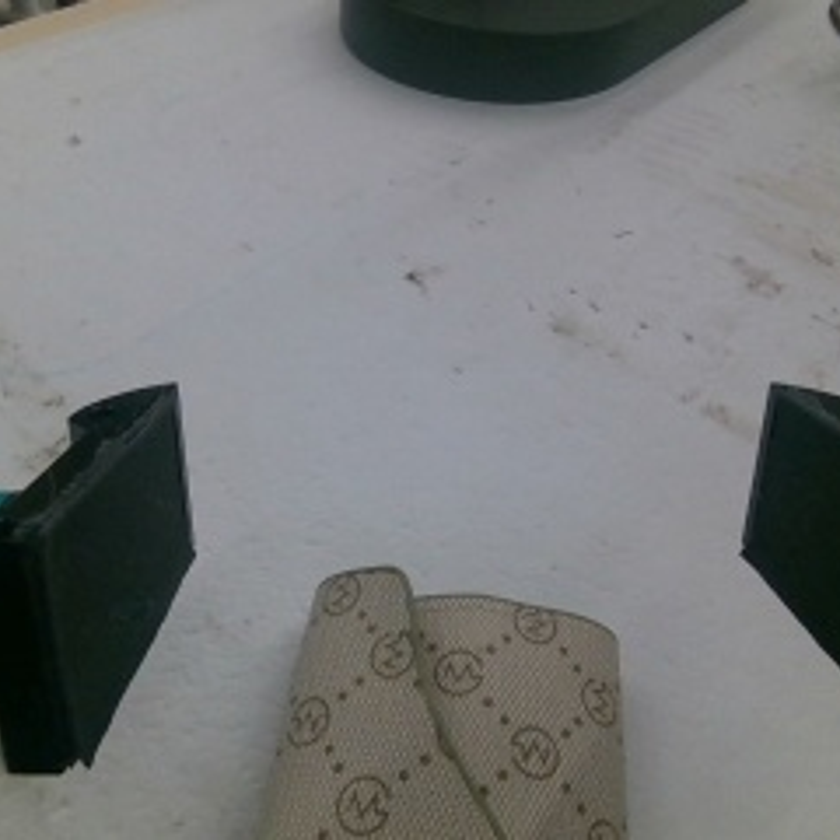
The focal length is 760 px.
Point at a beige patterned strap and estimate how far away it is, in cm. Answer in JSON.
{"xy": [449, 743], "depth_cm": 11.9}
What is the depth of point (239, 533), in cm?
18.1
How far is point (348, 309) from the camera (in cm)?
23.7
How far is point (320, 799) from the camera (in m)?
0.119
